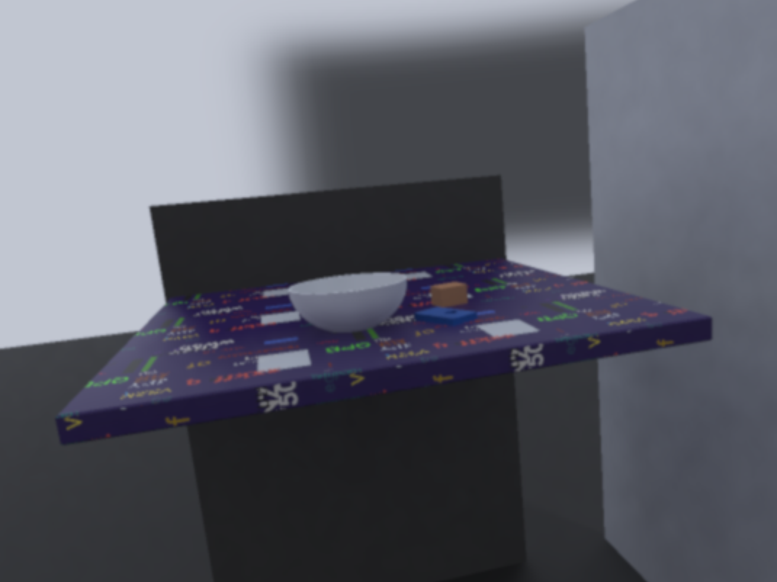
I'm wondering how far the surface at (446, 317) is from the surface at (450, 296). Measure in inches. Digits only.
5
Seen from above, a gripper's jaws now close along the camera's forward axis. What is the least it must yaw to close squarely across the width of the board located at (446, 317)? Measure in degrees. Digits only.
52
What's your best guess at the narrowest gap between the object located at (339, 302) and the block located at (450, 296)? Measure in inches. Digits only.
3
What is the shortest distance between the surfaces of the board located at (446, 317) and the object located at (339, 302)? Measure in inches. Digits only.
1
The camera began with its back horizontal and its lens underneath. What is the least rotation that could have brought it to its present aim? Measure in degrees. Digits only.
81
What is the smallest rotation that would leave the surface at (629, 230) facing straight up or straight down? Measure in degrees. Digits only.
90
